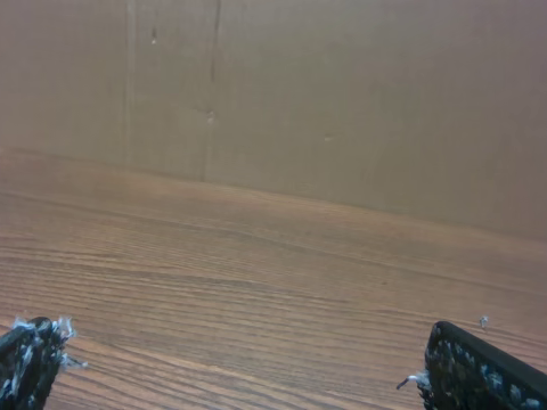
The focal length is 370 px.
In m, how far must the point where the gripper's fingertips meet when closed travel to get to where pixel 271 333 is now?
0.26

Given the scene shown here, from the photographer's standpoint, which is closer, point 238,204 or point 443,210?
point 238,204

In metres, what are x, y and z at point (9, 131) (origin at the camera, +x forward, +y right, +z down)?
(0.639, -0.482, -0.135)

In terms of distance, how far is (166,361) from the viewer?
0.972 ft

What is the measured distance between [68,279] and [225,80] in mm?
368

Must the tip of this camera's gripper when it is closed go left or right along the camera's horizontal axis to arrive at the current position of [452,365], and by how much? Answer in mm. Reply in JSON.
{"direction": "right", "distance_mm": 48}

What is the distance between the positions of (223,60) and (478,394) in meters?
0.56

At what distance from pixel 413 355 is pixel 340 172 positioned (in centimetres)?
33.0

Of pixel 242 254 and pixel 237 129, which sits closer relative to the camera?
pixel 242 254

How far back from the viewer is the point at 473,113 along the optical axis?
560 mm

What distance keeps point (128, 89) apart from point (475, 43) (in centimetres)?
52.3

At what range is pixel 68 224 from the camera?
1.495 feet

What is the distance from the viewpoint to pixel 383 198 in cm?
62.4

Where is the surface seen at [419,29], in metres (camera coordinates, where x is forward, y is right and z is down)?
(0.523, 0.202, -0.245)

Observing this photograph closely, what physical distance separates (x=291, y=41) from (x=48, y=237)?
42.3 cm

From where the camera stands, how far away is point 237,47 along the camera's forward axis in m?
0.55

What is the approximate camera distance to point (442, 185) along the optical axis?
0.61 meters

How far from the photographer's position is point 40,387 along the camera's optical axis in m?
0.08

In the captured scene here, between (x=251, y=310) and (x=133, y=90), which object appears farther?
(x=133, y=90)

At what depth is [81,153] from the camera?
643mm

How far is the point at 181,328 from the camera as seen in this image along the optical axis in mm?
330

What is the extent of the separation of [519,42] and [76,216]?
0.64 meters

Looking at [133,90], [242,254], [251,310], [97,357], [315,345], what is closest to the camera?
[97,357]

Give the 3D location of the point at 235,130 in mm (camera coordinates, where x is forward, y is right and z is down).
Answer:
(603, -63, -122)

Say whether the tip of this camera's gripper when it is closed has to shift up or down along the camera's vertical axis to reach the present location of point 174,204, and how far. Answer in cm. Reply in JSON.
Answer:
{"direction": "up", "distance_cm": 3.5}

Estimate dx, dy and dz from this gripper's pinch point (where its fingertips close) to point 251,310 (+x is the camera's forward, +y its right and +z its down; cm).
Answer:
(27.1, -1.6, 7.0)

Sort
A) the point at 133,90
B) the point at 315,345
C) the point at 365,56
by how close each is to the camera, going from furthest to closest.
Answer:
the point at 133,90, the point at 365,56, the point at 315,345
